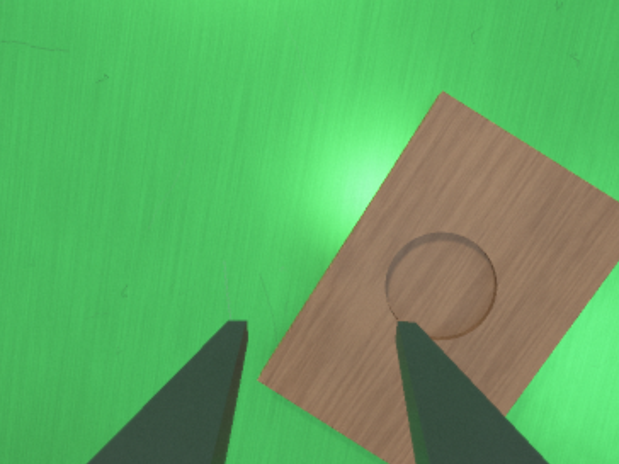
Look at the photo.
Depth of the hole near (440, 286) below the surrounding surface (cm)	0.4
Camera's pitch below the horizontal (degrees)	80
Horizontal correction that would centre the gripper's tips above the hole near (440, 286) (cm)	4.5
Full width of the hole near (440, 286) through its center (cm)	4.8
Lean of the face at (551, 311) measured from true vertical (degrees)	90
